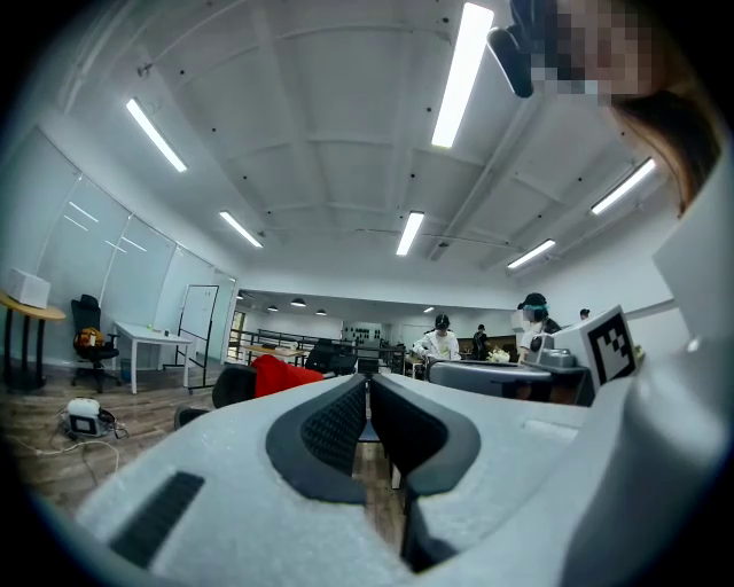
Prompt: Between the surface at (337, 146) and the surface at (361, 282), which is at greater depth?
Response: surface at (361, 282)

Prompt: Between the surface at (492, 290) and the surface at (419, 186), which is at greater depth?
Response: surface at (492, 290)

Prompt: Between the surface at (342, 185) and the surface at (337, 335), which is at greater depth?
Response: surface at (337, 335)

Prompt: How far from the surface at (492, 290) is the surface at (337, 335)? I need it in meters.
Response: 4.86

Prompt: I want to know how far the surface at (431, 275) is from the camera. I need it in meters.
Response: 4.56

Prompt: How far is the surface at (361, 282) away from the surface at (342, 185)? I need it in meters.
Response: 2.38

Prompt: The surface at (431, 275) and the surface at (337, 146): distance? I need it in meters.
Response: 3.72

